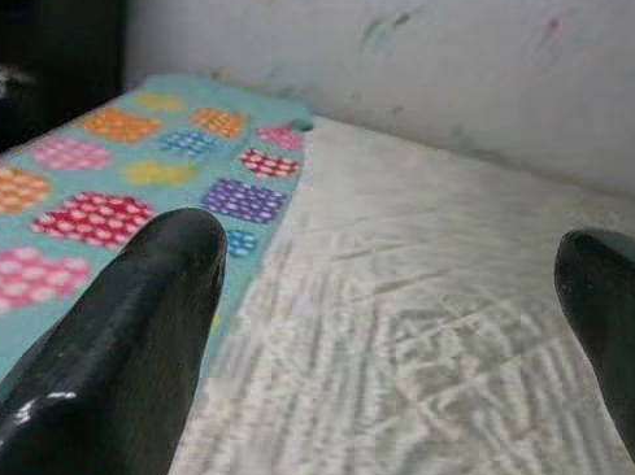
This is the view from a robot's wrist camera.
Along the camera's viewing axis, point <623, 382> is 7.7 cm out.
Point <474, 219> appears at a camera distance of 106.8 cm.
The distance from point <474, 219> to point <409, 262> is 27.6 cm.
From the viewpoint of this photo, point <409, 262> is 86.7 cm away.
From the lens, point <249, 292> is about 72.0 cm away.
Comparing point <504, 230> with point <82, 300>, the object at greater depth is point <504, 230>.
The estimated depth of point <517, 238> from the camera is 103.6 cm.
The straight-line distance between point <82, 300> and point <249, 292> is 65.4 cm.
